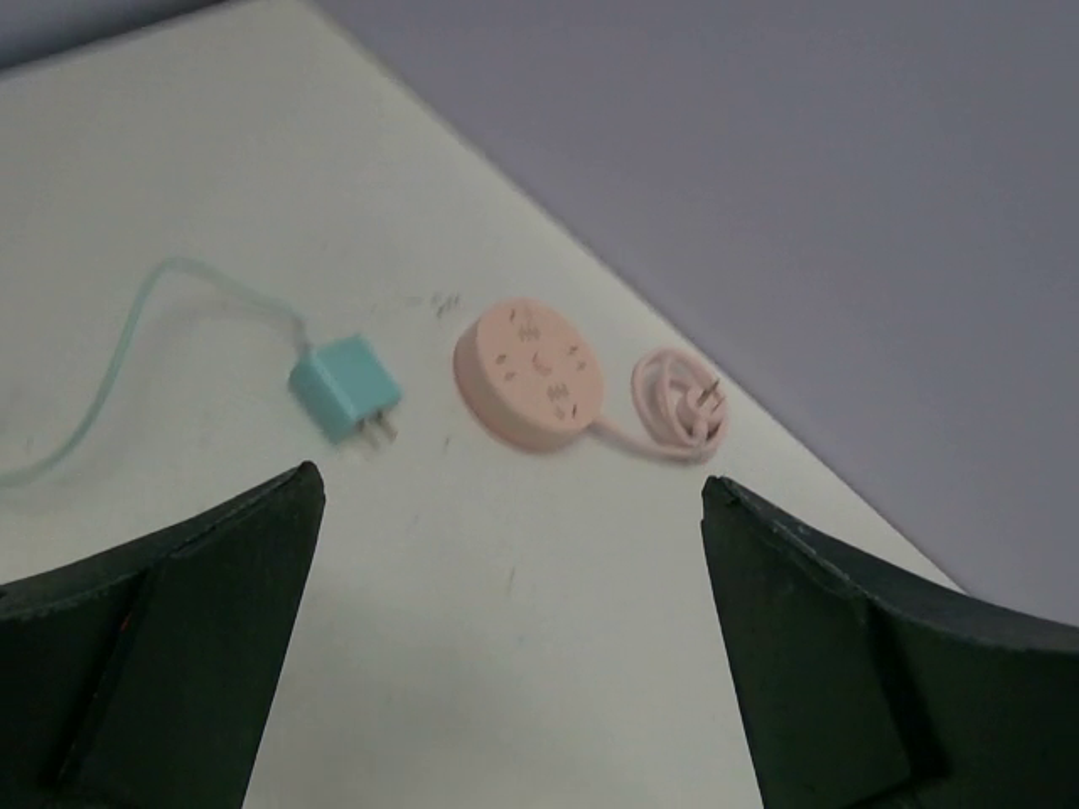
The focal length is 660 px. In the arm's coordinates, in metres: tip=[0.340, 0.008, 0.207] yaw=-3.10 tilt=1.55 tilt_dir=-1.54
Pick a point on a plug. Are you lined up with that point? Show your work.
Plug: pixel (339, 380)
Going straight down, the gripper lands at: (253, 680)
Offset right in the picture ≈ -0.004 m
Offset up in the picture ≈ 0.140 m
Picture right, in the arm's axes = (cos(yaw), sin(yaw)) = (cos(-3.10), sin(-3.10)) = (-0.999, -0.042)
Picture up, in the arm's axes = (-sin(yaw), cos(yaw)) = (0.042, -0.999)
Move = offset right * picture right + offset up * picture up = -0.004 * (-0.999, -0.042) + 0.140 * (0.042, -0.999) = (0.010, -0.140) m
Goal = tip + move = (0.340, 0.008) + (0.010, -0.140) = (0.350, -0.132) m
Distance to move = sqrt(0.010^2 + (-0.140)^2) = 0.140 m
Lined up (within 0.02 m)? 0.140 >= 0.02, so no
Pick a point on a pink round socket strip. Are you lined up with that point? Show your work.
Pink round socket strip: pixel (530, 375)
Going straight down, the gripper lands at: (253, 680)
Offset right in the picture ≈ 0.109 m
Offset up in the picture ≈ 0.198 m
Picture right, in the arm's axes = (cos(yaw), sin(yaw)) = (cos(-3.10), sin(-3.10)) = (-0.999, -0.042)
Picture up, in the arm's axes = (-sin(yaw), cos(yaw)) = (0.042, -0.999)
Move = offset right * picture right + offset up * picture up = 0.109 * (-0.999, -0.042) + 0.198 * (0.042, -0.999) = (-0.101, -0.202) m
Goal = tip + move = (0.340, 0.008) + (-0.101, -0.202) = (0.239, -0.194) m
Distance to move = sqrt((-0.101)^2 + (-0.202)^2) = 0.226 m
Lined up (within 0.02 m)? 0.226 >= 0.02, so no
